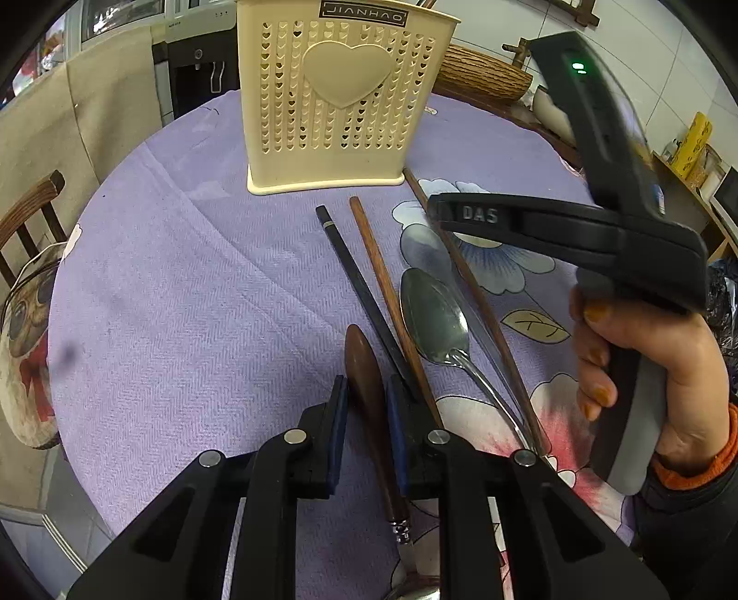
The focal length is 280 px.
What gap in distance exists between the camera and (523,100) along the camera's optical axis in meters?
0.714

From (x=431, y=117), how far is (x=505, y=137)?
13.8 centimetres

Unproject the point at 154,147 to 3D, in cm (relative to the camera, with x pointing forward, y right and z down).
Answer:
(22.6, -26.0, -19.9)

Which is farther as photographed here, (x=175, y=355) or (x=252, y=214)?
(x=252, y=214)

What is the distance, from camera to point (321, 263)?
0.545ft

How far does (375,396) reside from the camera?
114mm

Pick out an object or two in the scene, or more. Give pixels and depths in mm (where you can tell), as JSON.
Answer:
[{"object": "black chopstick", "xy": [360, 286], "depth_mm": 158}, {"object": "brown chopstick", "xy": [382, 281], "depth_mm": 163}, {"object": "pug cushion", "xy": [23, 323]}, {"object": "wooden chair", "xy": [25, 213]}, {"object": "metal spoon", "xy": [433, 318], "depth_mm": 145}, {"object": "cream perforated utensil holder", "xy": [341, 101], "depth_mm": 149}]

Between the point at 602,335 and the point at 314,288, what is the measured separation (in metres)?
0.149

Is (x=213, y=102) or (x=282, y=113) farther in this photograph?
(x=213, y=102)

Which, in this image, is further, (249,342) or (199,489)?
(249,342)

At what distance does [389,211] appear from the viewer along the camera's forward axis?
0.205 metres

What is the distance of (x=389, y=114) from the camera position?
0.167 m

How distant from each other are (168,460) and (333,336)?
10.6 centimetres

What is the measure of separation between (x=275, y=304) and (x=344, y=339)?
4.2 centimetres

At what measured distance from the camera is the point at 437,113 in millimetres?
380

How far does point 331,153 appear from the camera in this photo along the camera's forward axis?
0.186 m

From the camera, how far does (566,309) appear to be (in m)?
0.184

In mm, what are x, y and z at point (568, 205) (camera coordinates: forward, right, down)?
(69, 64, -34)
